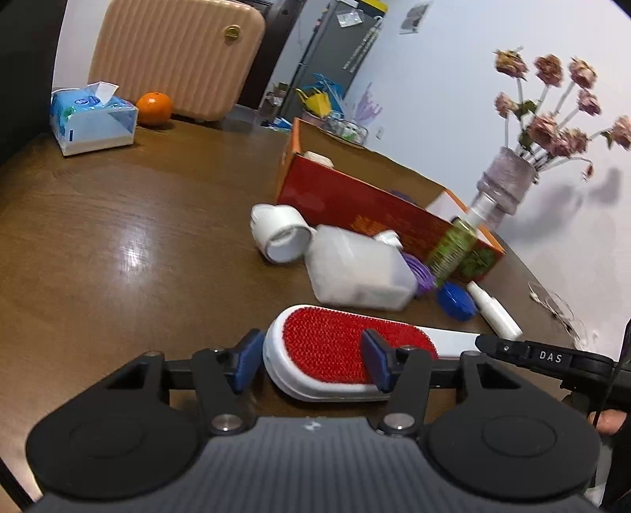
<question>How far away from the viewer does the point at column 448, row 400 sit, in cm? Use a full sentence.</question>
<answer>The point at column 448, row 400 is at a depth of 19 cm.</answer>
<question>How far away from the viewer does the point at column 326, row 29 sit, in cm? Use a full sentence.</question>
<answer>The point at column 326, row 29 is at a depth of 227 cm.</answer>
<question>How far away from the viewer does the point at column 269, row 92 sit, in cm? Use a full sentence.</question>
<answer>The point at column 269, row 92 is at a depth of 399 cm.</answer>
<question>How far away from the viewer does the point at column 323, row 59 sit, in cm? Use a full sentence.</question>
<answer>The point at column 323, row 59 is at a depth of 248 cm.</answer>
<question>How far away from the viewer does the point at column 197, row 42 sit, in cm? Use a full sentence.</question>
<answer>The point at column 197, row 42 is at a depth of 36 cm.</answer>
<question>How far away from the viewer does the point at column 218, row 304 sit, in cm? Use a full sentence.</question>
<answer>The point at column 218, row 304 is at a depth of 19 cm.</answer>
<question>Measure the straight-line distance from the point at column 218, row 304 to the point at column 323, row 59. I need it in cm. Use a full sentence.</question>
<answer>The vector from the point at column 218, row 304 to the point at column 323, row 59 has a length of 310 cm.</answer>
